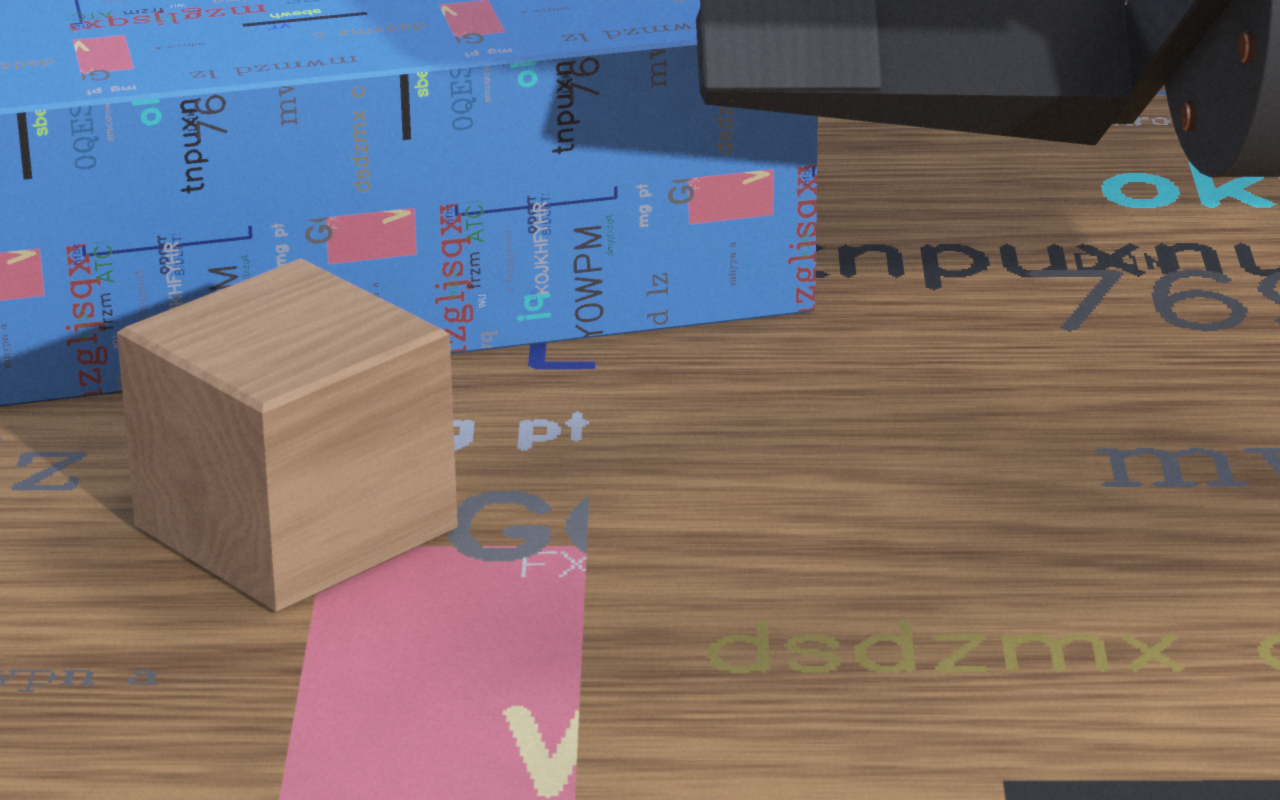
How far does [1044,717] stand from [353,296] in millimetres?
140

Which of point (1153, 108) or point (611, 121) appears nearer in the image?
point (611, 121)

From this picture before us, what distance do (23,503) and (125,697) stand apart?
68mm

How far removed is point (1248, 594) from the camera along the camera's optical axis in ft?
1.91

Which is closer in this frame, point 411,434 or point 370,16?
point 411,434

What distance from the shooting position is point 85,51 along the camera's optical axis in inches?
25.16

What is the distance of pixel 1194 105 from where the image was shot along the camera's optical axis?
22.90 inches

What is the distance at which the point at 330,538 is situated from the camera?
58.0 cm

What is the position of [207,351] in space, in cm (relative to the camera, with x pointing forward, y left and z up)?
(57.6, 7.2, 0.8)

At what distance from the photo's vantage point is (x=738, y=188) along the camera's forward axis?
65.7 centimetres

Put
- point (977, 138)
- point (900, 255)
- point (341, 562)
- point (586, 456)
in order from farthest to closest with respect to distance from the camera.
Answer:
point (977, 138), point (900, 255), point (586, 456), point (341, 562)

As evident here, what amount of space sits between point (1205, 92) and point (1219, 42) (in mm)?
11

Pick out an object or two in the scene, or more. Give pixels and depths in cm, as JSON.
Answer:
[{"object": "block", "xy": [289, 431], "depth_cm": 56.4}]

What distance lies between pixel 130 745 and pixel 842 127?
268mm

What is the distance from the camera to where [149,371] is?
22.87 inches

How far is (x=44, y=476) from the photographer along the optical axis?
0.62m

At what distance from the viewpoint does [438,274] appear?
65.1 cm

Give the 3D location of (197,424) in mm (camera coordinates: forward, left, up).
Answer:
(575, 74, -4)
